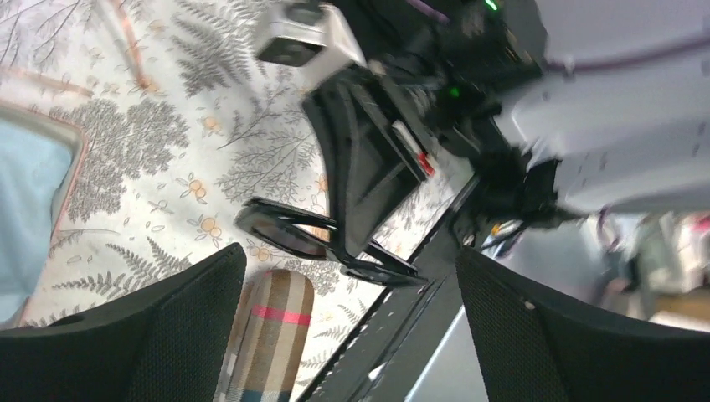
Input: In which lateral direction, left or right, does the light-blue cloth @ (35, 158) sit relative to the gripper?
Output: Left.
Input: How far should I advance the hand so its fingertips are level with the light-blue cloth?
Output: 102 millimetres.
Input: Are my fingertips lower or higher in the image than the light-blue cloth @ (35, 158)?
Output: Lower.
